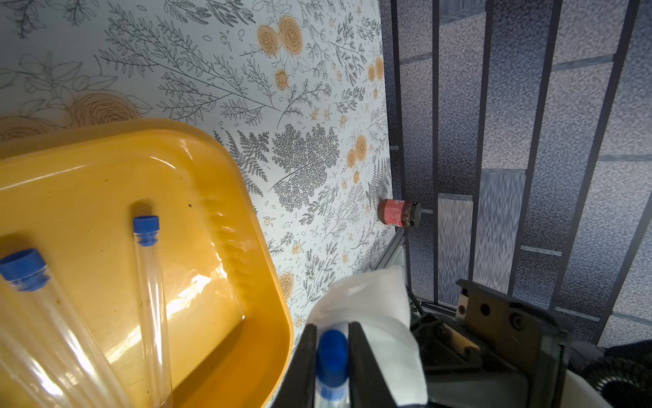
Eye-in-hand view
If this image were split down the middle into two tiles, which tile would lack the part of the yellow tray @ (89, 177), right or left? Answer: right
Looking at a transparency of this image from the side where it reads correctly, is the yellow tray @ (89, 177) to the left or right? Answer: left
